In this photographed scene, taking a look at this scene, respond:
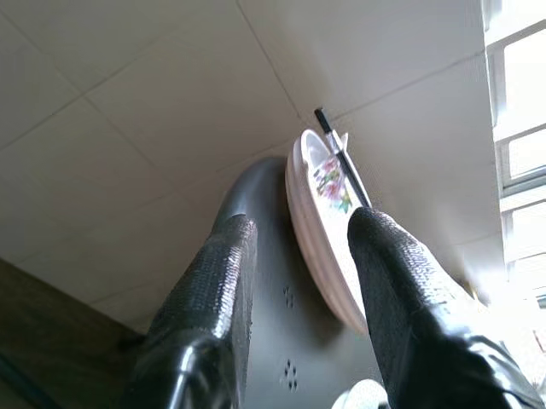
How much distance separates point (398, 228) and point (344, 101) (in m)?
0.406

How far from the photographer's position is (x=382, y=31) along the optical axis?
39.5 cm

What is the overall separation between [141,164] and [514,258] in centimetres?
86.9

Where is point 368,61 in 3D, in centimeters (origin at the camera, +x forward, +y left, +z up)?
(42.0, -11.7, 17.3)

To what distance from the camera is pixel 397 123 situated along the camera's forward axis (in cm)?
48.4

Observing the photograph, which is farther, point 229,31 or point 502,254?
point 502,254

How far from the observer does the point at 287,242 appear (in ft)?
0.967

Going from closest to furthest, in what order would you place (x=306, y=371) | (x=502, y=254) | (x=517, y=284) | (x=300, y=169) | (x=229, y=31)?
1. (x=306, y=371)
2. (x=300, y=169)
3. (x=229, y=31)
4. (x=502, y=254)
5. (x=517, y=284)

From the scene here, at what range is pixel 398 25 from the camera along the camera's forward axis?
0.391m

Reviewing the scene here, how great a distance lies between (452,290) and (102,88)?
0.477m

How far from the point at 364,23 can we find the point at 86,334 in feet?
2.938

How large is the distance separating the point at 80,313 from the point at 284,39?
0.814 metres

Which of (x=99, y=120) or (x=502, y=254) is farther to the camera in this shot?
(x=502, y=254)

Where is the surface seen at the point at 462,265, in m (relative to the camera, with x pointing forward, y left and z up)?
(0.777, -0.430, -0.143)

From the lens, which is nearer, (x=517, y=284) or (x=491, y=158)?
(x=491, y=158)

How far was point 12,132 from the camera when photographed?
481mm

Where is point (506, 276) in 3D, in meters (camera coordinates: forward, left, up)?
(0.820, -0.558, -0.177)

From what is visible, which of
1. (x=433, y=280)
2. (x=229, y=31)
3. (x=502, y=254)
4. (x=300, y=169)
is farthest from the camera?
(x=502, y=254)

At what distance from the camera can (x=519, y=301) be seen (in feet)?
2.700

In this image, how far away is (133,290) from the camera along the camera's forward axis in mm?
811

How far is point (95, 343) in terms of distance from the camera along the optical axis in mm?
852

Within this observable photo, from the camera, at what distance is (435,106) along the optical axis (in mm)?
469

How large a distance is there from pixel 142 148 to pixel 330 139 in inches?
13.06
